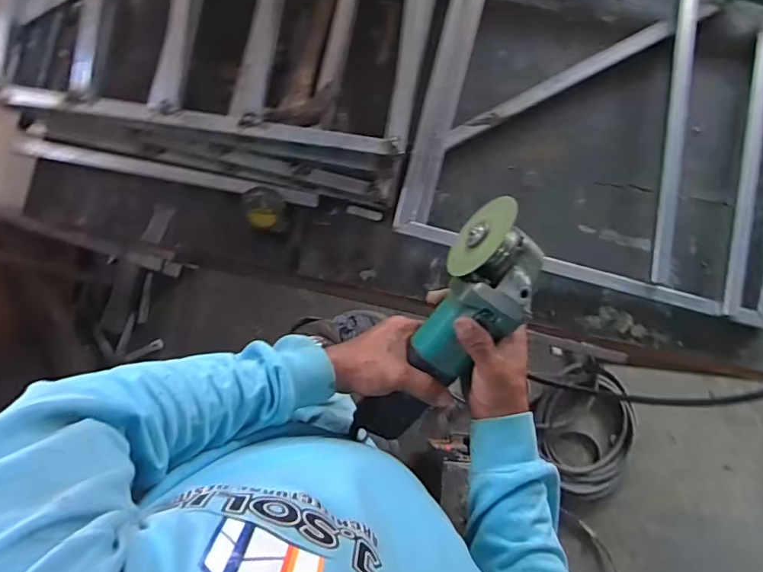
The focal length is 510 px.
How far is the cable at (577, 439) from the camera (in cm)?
143.5
